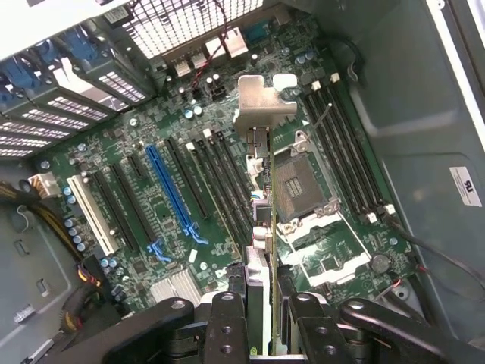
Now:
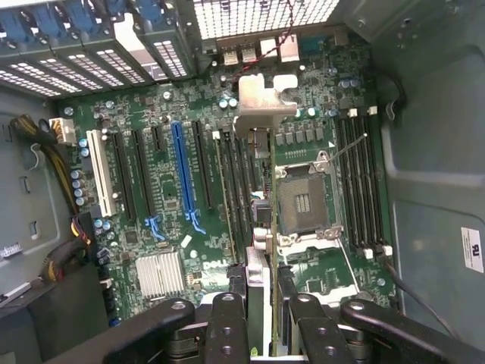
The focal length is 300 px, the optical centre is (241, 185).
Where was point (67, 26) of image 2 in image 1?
[10, 87]
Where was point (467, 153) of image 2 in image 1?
[433, 94]
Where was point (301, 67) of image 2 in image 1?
[254, 56]
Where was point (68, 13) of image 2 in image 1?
[6, 75]
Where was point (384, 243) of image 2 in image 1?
[384, 202]
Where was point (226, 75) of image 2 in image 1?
[184, 86]
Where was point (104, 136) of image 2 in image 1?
[86, 179]
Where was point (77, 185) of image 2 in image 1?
[74, 232]
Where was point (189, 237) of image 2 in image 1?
[194, 251]
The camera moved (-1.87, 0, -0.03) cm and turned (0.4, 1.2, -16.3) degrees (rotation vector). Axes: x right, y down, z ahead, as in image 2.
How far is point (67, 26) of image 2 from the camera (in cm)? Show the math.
Same point in image 1: (10, 87)
Lens distortion: small
Corrected for the turn = (10, 87) rotated by (-0.4, -1.2, 16.3) degrees = (38, 25)
Disparity in x = 38 − 67 = -29 px
Pixels from centre = 38 − 241 = -203 px
Depth = (focal length × move right − pixels from centre × move ahead) ÷ disparity = (300 × (-1.87) − (-203) × (-0.03)) ÷ (-29) = (-561 − 6.09) ÷ (-29) = -567.09 ÷ (-29) = 19.6 cm
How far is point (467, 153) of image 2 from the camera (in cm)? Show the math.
Same point in image 1: (433, 94)
Lens distortion: small
Corrected for the turn = (433, 94) rotated by (-0.4, -1.2, 16.3) degrees = (441, 153)
Disparity in x = 441 − 467 = -26 px
Pixels from centre = 441 − 241 = 200 px
Depth = (focal length × move right − pixels from centre × move ahead) ÷ disparity = (300 × (-1.87) − 200 × (-0.03)) ÷ (-26) = (-561 − (-6)) ÷ (-26) = -555 ÷ (-26) = 21.3 cm
